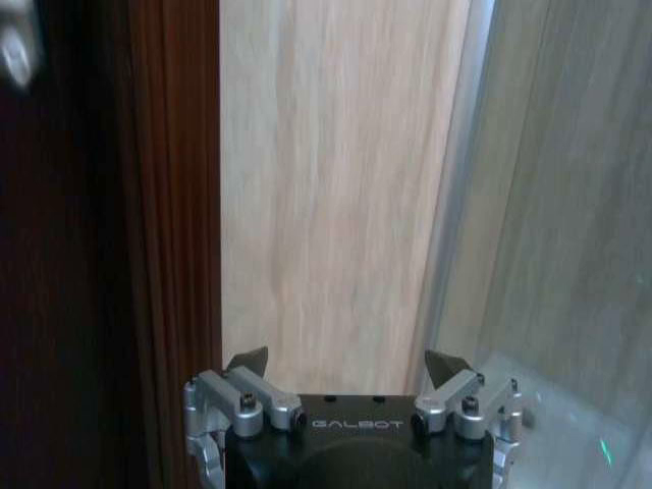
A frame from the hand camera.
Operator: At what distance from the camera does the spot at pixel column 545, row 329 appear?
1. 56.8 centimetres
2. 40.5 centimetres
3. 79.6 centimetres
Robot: 1
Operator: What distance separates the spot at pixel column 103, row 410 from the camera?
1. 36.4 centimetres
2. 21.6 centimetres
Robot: 1
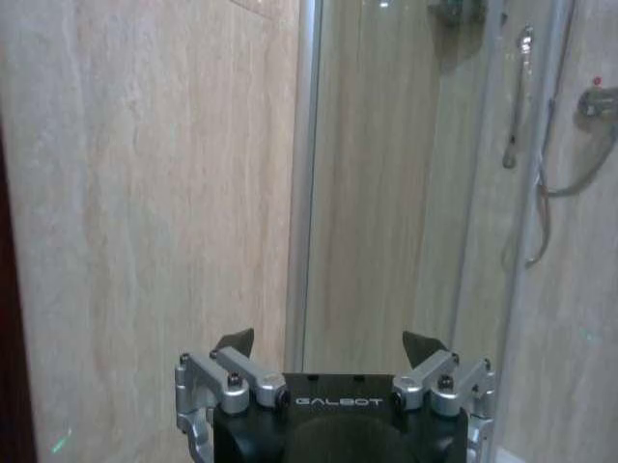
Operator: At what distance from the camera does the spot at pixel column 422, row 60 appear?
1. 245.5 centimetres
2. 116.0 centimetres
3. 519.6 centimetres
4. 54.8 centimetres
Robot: 4
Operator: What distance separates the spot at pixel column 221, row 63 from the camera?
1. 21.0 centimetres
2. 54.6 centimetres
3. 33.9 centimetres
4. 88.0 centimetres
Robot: 2
